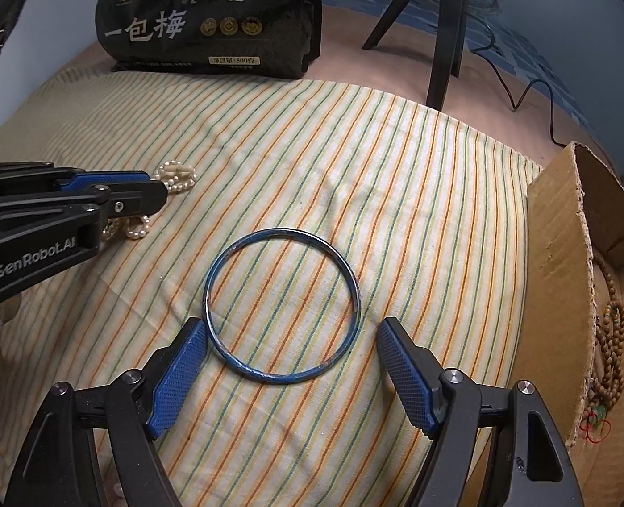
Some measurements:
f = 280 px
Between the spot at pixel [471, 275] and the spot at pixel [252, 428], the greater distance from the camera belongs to the spot at pixel [471, 275].
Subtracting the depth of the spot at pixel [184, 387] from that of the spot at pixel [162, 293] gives 1.3 inches.
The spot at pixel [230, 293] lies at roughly 4.7 inches from the camera.
